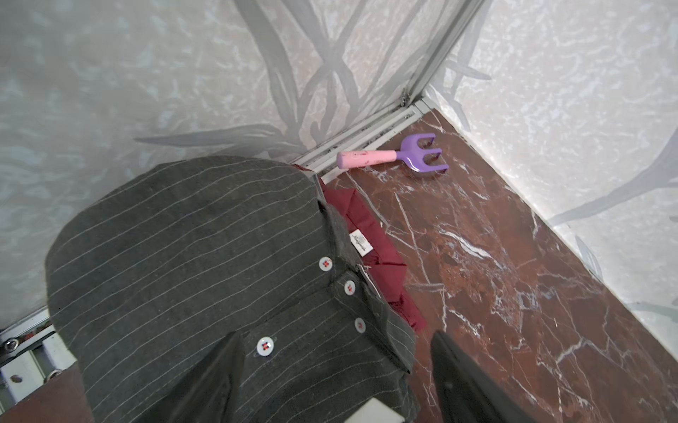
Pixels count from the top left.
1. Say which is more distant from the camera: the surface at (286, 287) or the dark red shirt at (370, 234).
dark red shirt at (370, 234)
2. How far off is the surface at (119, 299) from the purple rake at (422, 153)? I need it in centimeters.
41.7
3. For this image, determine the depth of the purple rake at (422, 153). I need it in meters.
0.414
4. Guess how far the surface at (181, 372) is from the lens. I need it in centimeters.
15.4
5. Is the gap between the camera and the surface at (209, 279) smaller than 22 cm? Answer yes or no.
Yes
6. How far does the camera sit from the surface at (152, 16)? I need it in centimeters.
14.9
